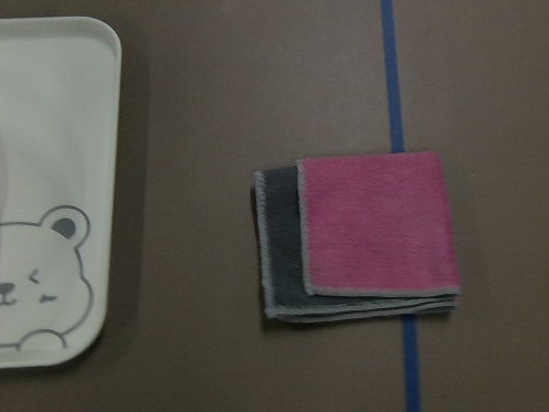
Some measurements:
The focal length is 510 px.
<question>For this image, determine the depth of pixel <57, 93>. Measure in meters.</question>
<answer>~0.400 m</answer>
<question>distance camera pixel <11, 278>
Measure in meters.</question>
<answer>~0.354 m</answer>
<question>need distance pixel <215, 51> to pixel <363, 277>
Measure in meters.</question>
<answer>~0.218 m</answer>
